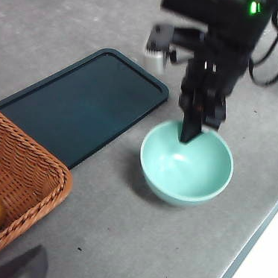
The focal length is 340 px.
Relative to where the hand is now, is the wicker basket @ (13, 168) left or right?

left

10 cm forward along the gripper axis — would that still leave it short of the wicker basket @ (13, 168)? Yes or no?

Yes.

